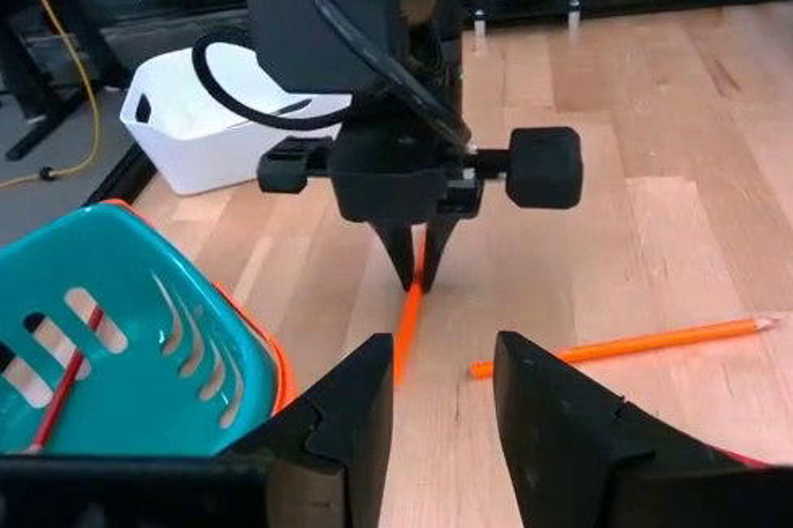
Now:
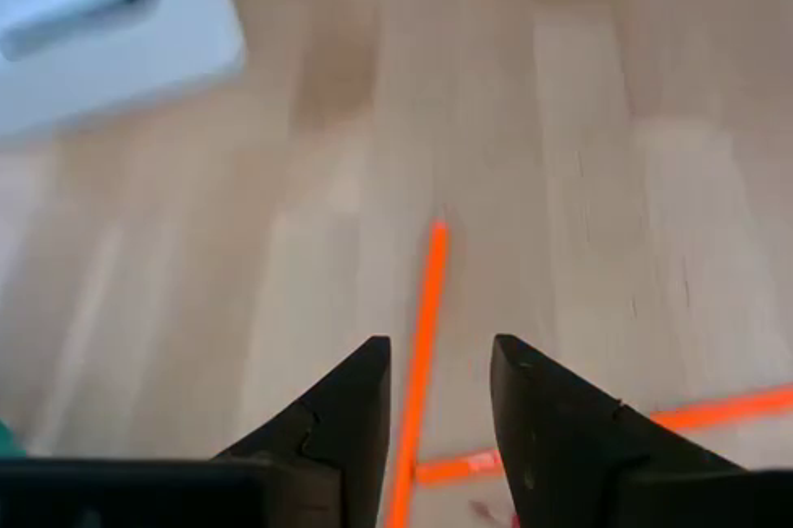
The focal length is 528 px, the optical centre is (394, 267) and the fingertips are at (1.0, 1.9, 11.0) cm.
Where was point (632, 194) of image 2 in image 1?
[626, 219]
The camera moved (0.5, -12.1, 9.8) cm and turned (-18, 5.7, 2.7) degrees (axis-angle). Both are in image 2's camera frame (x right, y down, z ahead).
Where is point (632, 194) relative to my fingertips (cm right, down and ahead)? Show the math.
In image 1: (626, 219)
Lens distortion: small
Without the rotation = (626, 219) rotated by (18, -5.7, -2.7) degrees = (575, 36)
Disparity in y = 36 - 194 = -158 px
Pixels from centre = 36 - 267 = -231 px
Depth = (focal length × move down - pixels from centre × move ahead) / disparity = (528 × (-12.1) - (-231) × 9.8) / (-158) = (-6388.8 - (-2263.8)) / (-158) = -4125 / (-158) = 26.1 cm
Right of the camera = (x - centre x) × depth / focal length = (632 - 394) × 26.1 / 528 = 11.8 cm
Down from the camera = (y - centre y) × depth / focal length = (194 - 267) × 26.1 / 528 = -3.6 cm
From the fingertips = (right, down, depth) - fingertips = (11.8, -3.6, 26.1) - (1.0, 1.9, 11.0) = (10.8, -5.5, 15.1) cm
Between the fingers? no
